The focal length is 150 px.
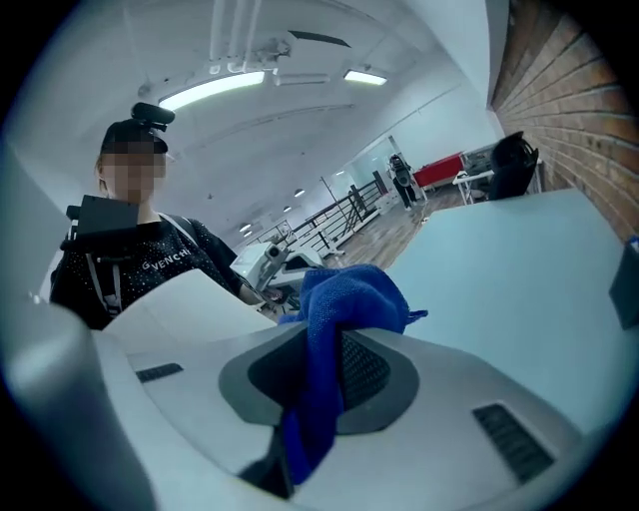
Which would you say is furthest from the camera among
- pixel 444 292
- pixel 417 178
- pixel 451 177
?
pixel 417 178

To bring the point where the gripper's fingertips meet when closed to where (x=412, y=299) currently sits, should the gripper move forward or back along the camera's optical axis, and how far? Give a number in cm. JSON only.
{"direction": "forward", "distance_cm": 30.4}

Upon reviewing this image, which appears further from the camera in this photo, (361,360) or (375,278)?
(375,278)

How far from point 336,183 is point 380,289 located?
208.39 inches

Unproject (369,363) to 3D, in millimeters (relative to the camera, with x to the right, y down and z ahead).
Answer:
(25, 59, 66)

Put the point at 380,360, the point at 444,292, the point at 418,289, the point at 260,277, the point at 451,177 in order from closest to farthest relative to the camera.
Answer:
1. the point at 380,360
2. the point at 260,277
3. the point at 444,292
4. the point at 418,289
5. the point at 451,177

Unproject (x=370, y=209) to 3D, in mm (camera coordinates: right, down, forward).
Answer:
(1569, -1352, 4656)

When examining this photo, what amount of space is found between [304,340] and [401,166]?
430.8 cm

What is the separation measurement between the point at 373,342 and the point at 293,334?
0.047m

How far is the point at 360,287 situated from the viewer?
0.101 metres

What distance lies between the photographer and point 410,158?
346.9 cm

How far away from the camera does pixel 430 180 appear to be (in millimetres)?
3017

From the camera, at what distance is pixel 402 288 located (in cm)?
48.0

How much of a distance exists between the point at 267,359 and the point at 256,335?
1.8cm

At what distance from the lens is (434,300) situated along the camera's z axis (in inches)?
13.94

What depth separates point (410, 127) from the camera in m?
2.907

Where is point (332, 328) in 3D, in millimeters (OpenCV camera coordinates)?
(7, 51, 92)

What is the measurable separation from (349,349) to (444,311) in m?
0.382

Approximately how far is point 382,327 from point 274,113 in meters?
4.029

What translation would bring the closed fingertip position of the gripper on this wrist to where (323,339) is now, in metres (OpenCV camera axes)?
(0.008, 0.005, -0.016)

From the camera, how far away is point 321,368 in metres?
0.088

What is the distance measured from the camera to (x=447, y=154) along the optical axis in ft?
8.674

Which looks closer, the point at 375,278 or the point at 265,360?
the point at 265,360

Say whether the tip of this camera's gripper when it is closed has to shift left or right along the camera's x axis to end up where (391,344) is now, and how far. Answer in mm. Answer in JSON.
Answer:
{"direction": "right", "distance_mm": 43}

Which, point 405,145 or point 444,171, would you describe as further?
point 405,145

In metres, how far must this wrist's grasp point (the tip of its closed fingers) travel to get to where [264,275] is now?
0.176

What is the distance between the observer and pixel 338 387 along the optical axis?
0.086 m
